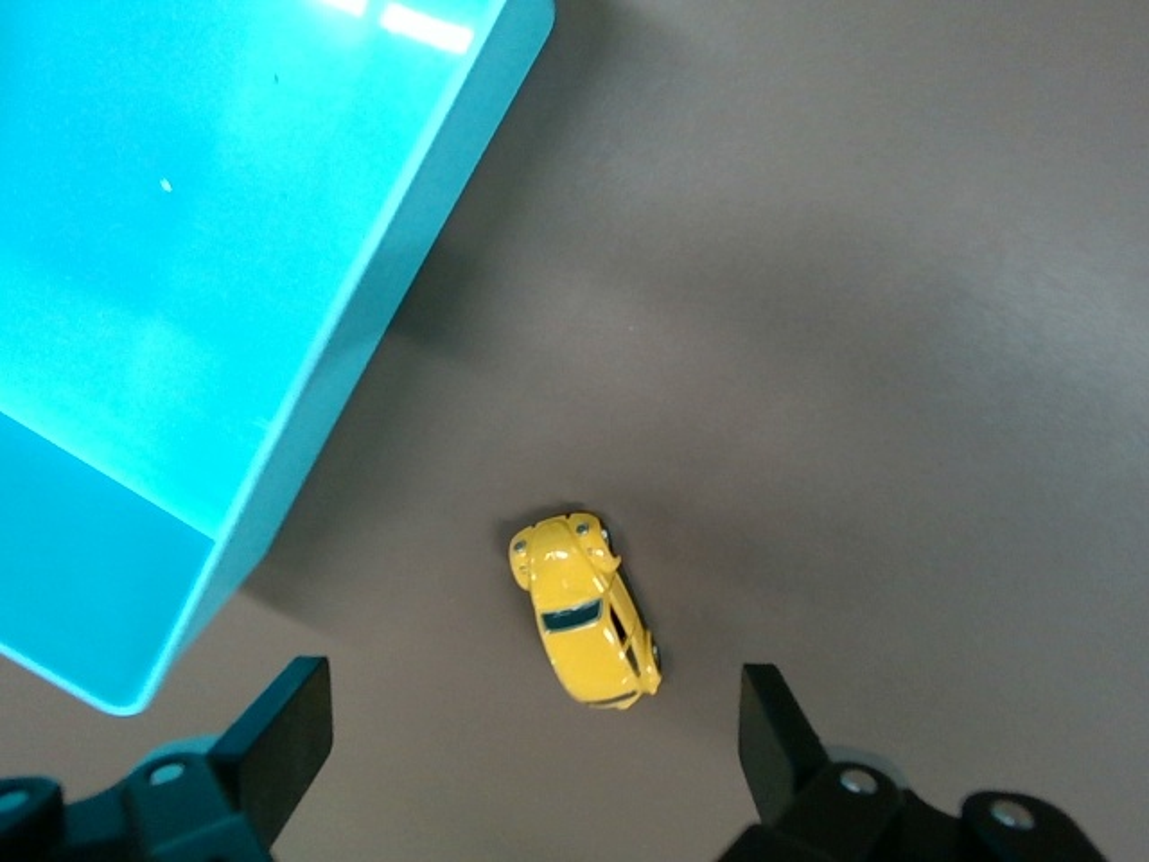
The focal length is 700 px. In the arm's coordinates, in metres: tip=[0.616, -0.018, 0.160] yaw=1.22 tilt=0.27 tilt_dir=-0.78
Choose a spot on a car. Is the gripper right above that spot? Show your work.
Car: at (600, 645)
Where the gripper would land: (597, 459)
Error right in the picture ≈ 0.003 m
Error up in the picture ≈ -0.080 m
Picture right, in the arm's axes = (cos(yaw), sin(yaw)) = (cos(1.22), sin(1.22)) = (0.344, 0.939)
Picture up, in the arm's axes = (-sin(yaw), cos(yaw)) = (-0.939, 0.344)
Move = error right × picture right + error up × picture up = 0.003 × (0.344, 0.939) + (-0.080) × (-0.939, 0.344) = (0.076, -0.025) m
Goal = tip + move = (0.616, -0.018) + (0.076, -0.025) = (0.692, -0.043) m
Length of the move = √(0.076² + (-0.025)²) = 0.080 m
Lined up (within 0.02 m)? 0.080 ≥ 0.02, so no
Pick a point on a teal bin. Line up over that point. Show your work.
Teal bin: at (212, 160)
Where the gripper would land: (597, 459)
Error right in the picture ≈ -0.161 m
Error up in the picture ≈ 0.131 m
Picture right, in the arm's axes = (cos(yaw), sin(yaw)) = (cos(1.22), sin(1.22)) = (0.344, 0.939)
Picture up, in the arm's axes = (-sin(yaw), cos(yaw)) = (-0.939, 0.344)
Move = error right × picture right + error up × picture up = -0.161 × (0.344, 0.939) + 0.131 × (-0.939, 0.344) = (-0.178, -0.106) m
Goal = tip + move = (0.616, -0.018) + (-0.178, -0.106) = (0.438, -0.124) m
Length of the move = √((-0.178)² + (-0.106)²) = 0.207 m
Lined up before the move (within 0.02 m)? 0.207 ≥ 0.02, so no
